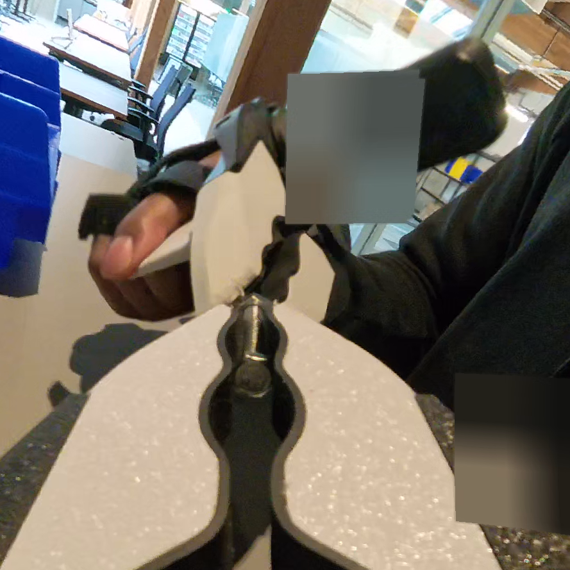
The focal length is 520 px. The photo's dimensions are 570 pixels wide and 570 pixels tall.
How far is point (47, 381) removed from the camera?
24.5 cm

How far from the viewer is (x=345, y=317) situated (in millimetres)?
381

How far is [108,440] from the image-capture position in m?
0.081

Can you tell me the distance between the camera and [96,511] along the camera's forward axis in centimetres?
6.8

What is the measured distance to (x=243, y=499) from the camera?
23.3cm

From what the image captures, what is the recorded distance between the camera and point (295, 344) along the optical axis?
11.0 centimetres
